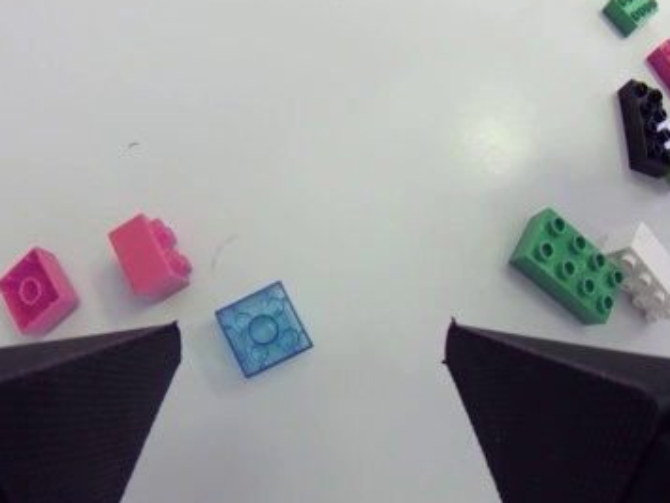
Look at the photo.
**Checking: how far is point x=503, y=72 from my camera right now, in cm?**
23.5 centimetres

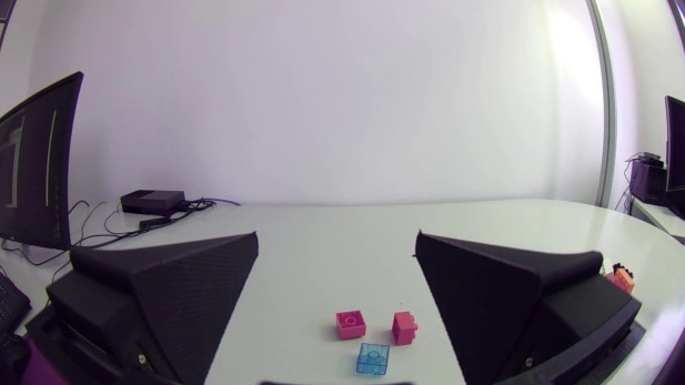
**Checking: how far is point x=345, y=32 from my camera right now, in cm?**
67.3 centimetres

